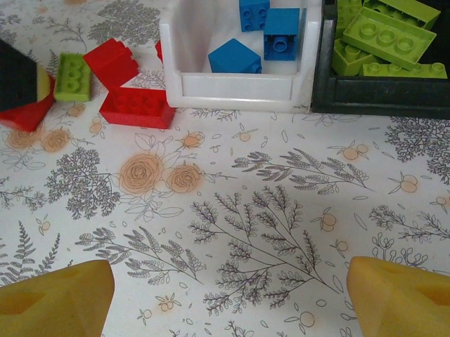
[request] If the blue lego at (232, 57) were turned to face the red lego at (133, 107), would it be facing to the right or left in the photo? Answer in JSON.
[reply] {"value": "left"}
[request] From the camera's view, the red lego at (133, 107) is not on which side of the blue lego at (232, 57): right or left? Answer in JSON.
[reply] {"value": "right"}
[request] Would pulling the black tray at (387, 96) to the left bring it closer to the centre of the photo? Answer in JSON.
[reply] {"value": "yes"}
